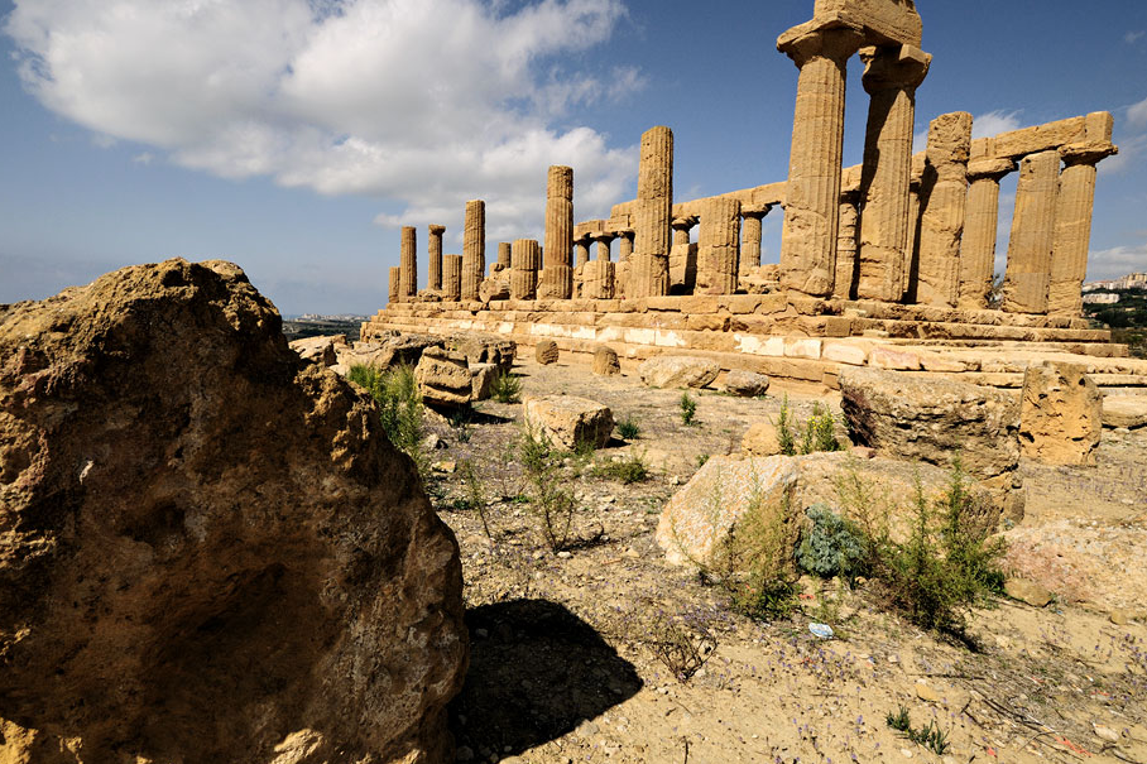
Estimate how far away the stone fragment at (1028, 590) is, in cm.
252.7
